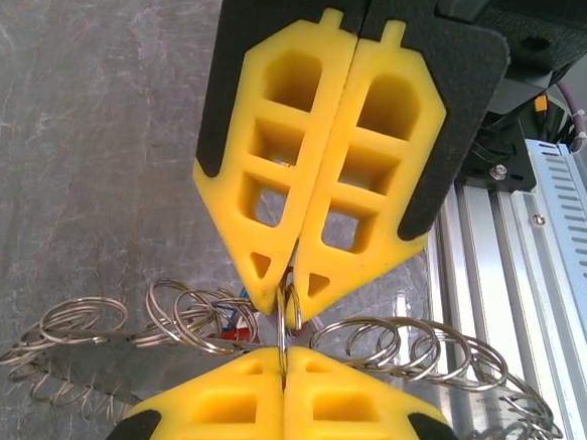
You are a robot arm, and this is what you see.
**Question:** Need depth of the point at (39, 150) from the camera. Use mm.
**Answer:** 316 millimetres.

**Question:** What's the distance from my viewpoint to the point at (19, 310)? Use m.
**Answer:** 0.24 metres.

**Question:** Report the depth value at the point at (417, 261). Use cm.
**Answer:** 30 centimetres.

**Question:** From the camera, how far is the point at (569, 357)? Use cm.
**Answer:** 27 centimetres.

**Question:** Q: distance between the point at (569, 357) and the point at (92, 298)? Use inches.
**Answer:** 12 inches.

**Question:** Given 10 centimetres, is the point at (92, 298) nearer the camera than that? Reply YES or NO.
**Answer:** NO.

